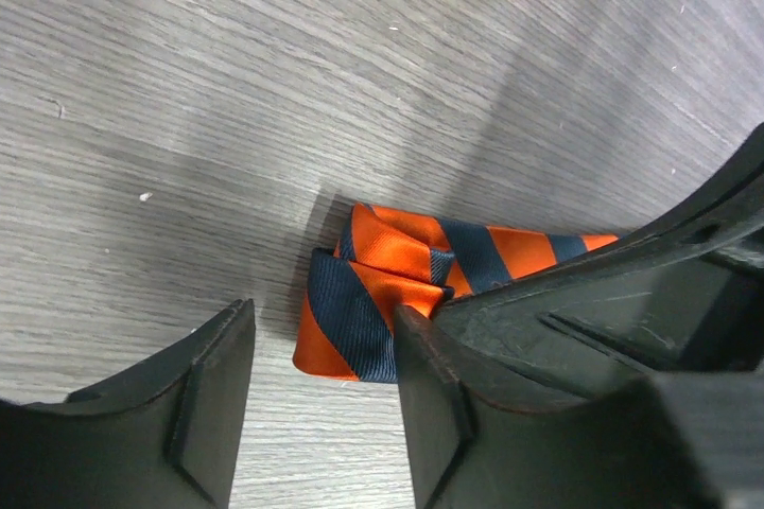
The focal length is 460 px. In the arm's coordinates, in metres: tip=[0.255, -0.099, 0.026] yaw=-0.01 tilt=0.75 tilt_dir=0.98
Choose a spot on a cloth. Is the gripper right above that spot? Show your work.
Cloth: at (410, 259)
Going straight down, the gripper lands at: (322, 312)
Gap right in the picture ≈ 0.029 m
Gap up in the picture ≈ 0.015 m
Picture right, in the arm's axes = (cos(yaw), sin(yaw)) = (cos(-0.01), sin(-0.01)) = (1.000, -0.010)
Picture up, in the arm's axes = (-sin(yaw), cos(yaw)) = (0.010, 1.000)
Move = gap right × picture right + gap up × picture up = 0.029 × (1.000, -0.010) + 0.015 × (0.010, 1.000) = (0.029, 0.015) m
New position = tip + move = (0.255, -0.099) + (0.029, 0.015) = (0.284, -0.084) m
Length of the move = √(0.029² + 0.015²) = 0.033 m
Lined up (within 0.02 m)? 0.033 ≥ 0.02, so no
